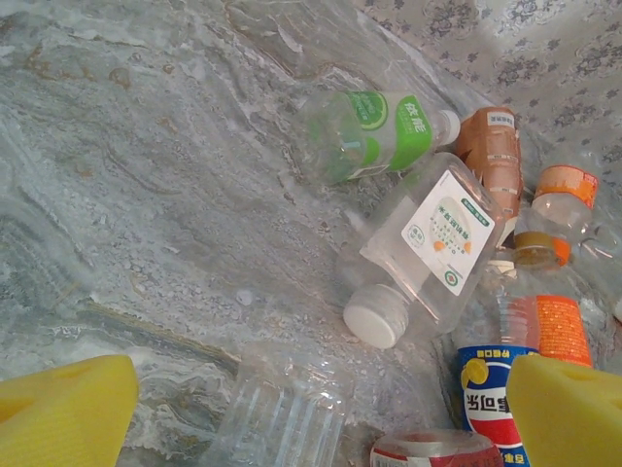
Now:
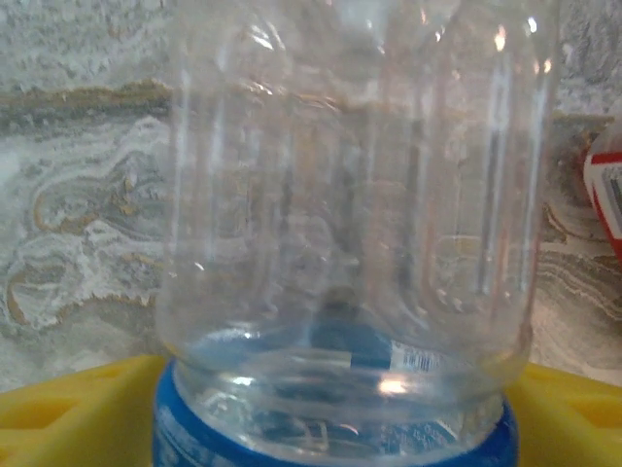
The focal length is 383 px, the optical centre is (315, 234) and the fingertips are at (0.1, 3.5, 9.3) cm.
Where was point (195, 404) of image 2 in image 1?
out of view
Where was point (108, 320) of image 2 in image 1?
[142, 463]
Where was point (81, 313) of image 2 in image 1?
[130, 454]
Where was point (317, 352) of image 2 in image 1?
out of view
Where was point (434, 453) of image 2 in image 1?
out of view
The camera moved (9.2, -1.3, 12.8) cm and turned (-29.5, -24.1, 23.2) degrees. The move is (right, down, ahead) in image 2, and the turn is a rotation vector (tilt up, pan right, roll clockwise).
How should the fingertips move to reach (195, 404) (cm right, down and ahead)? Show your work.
Same point in image 1: out of view, so can't triangulate
Depth by eye ~ 7.9 cm
Right of the camera = (x - centre x) * depth / focal length = (195 - 315) * 7.9 / 383 = -2.5 cm
Down from the camera = (y - centre y) * depth / focal length = (404 - 234) * 7.9 / 383 = 3.5 cm
From the fingertips = (right, down, depth) - fingertips = (-2.5, 3.5, 7.9) - (0.1, 3.5, 9.3) = (-2.6, 0.0, -1.4) cm
Between the fingers? maybe
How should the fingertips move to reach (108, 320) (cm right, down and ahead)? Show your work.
Same point in image 1: (142, 463)
Lens distortion: small
Corrected for the turn = (142, 463) rotated by (29.5, 24.1, -23.2) degrees = (371, 249)
Parallax in x = 371 - 108 = 263 px
Pixels from centre = 371 - 315 = 56 px
Depth = (focal length * move right - pixels from centre * move ahead) / parallax = (383 * 9.2 - 56 * 12.8) / 263 = (3523.6 - 716.8) / 263 = 2806.8 / 263 = 10.7 cm
Right of the camera = (x - centre x) * depth / focal length = (108 - 315) * 10.7 / 383 = -5.8 cm
Down from the camera = (y - centre y) * depth / focal length = (320 - 234) * 10.7 / 383 = 2.4 cm
From the fingertips = (right, down, depth) - fingertips = (-5.8, 2.4, 10.7) - (0.1, 3.5, 9.3) = (-5.9, -1.1, 1.4) cm
Between the fingers? no
